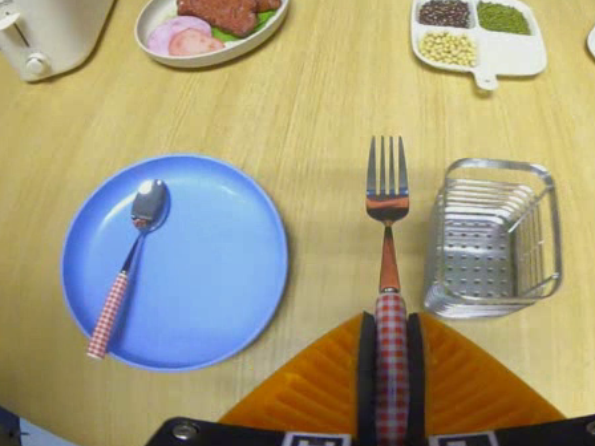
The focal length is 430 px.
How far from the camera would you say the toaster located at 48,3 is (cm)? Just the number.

38.0

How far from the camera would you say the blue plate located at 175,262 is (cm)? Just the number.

35.2

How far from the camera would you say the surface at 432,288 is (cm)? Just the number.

26.5

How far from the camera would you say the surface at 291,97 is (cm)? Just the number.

41.7

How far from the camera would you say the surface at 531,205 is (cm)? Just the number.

26.5

